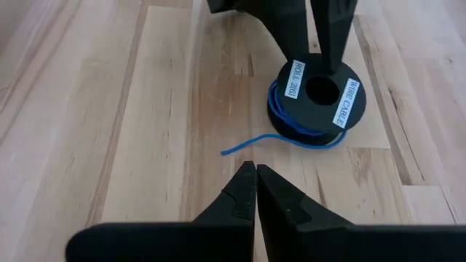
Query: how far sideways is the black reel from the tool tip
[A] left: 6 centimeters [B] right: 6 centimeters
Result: [B]
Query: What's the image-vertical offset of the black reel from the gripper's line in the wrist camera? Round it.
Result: Up: 2 centimeters.
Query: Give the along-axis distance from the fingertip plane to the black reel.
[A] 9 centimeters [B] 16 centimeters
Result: [A]
